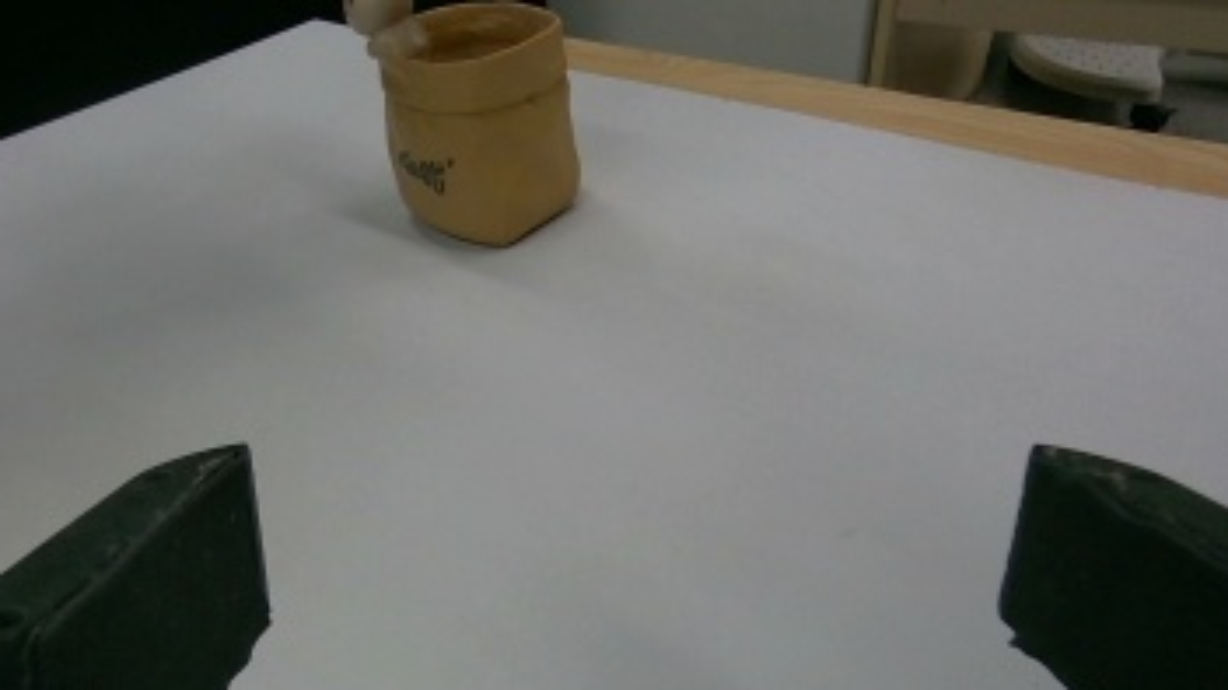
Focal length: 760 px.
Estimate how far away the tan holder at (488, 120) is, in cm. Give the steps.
True span ≈ 7.4 cm
Opposite edges: (388, 134), (569, 116)
Apparent span = √((569 − 388)² + (134 − 116)²) = 182 px
Depth = focal length × true span ÷ apparent span = 760 × 7.4 ÷ 182 = 30.9 cm
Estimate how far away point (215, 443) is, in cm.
25.3
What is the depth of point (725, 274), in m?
0.288
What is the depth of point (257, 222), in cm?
37.1
